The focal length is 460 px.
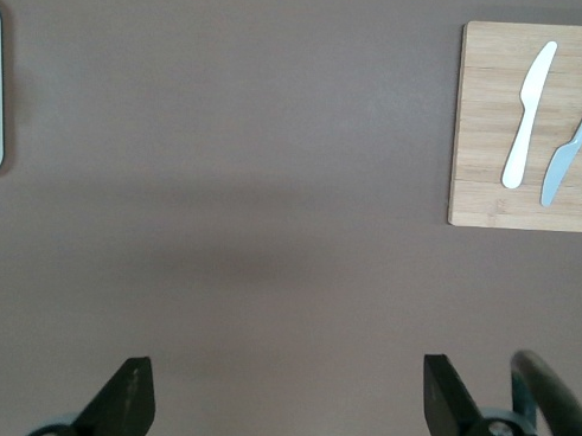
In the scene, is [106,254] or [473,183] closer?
[473,183]

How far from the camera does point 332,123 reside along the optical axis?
0.544m

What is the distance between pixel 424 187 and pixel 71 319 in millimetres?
479

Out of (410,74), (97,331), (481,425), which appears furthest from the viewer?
(97,331)

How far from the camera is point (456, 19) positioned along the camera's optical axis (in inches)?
20.17

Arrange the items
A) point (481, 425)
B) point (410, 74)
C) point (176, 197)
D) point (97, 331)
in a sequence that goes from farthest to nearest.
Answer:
point (97, 331) → point (176, 197) → point (410, 74) → point (481, 425)

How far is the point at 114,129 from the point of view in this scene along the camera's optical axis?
56.6cm

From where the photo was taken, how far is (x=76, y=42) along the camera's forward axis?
551mm

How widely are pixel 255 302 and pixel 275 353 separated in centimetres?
7.2

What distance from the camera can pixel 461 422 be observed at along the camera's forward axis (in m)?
0.113

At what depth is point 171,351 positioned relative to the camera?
61.0cm

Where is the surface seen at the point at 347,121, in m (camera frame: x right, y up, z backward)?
(0.068, 0.116, -0.542)

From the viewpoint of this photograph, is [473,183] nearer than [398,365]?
Yes

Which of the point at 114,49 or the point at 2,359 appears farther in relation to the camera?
the point at 2,359

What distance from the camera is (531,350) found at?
0.573 m

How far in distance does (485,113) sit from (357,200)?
0.595 ft

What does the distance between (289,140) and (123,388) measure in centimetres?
44.4

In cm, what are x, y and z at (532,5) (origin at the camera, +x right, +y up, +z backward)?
(28.1, 24.8, -50.2)

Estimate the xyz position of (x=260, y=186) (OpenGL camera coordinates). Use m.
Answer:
(-0.037, 0.039, -0.564)

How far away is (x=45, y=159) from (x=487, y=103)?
53.8cm

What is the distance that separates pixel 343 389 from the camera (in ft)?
1.972

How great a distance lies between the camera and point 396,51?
52.4 centimetres

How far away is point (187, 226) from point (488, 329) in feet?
1.313
